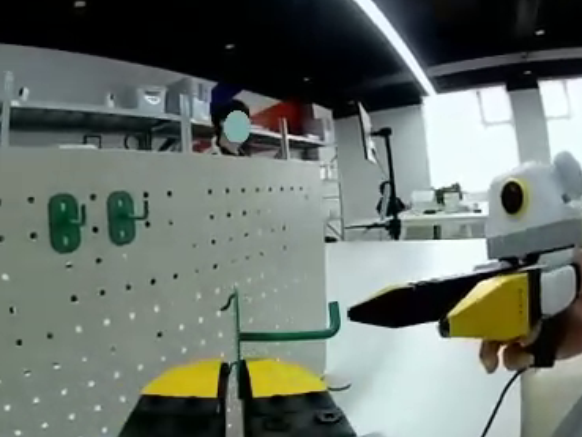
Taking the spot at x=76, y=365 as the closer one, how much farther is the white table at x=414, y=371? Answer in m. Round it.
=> 0.3 m.
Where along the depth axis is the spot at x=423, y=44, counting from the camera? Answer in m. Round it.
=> 3.8 m.
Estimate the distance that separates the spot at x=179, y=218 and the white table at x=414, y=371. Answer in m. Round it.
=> 0.5 m.
